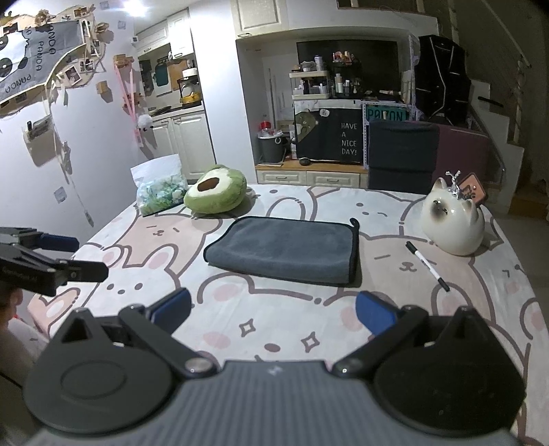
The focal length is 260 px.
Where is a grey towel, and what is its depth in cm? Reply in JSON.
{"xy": [267, 246], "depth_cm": 54.2}
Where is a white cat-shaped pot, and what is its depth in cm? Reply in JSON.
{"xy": [452, 220], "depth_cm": 42.8}
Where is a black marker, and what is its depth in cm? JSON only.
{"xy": [410, 246], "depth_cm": 48.7}
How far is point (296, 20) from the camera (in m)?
1.499
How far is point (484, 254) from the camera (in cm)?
43.0
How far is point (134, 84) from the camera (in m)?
1.029
